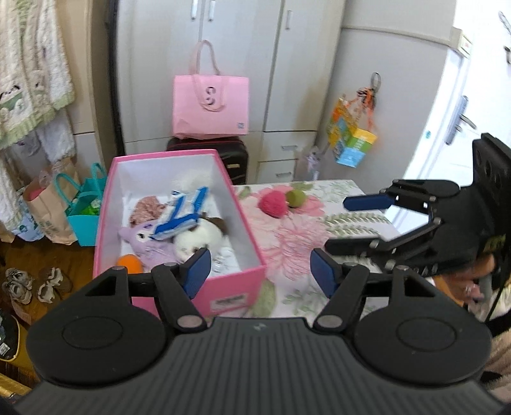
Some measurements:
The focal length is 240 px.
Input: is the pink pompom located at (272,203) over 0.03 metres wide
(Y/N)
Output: Y
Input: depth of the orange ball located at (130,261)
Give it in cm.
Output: around 31 centimetres
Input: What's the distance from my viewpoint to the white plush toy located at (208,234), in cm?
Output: around 35 centimetres
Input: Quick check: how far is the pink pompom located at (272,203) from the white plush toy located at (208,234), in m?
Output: around 0.18 metres
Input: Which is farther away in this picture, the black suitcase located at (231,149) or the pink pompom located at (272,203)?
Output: the black suitcase
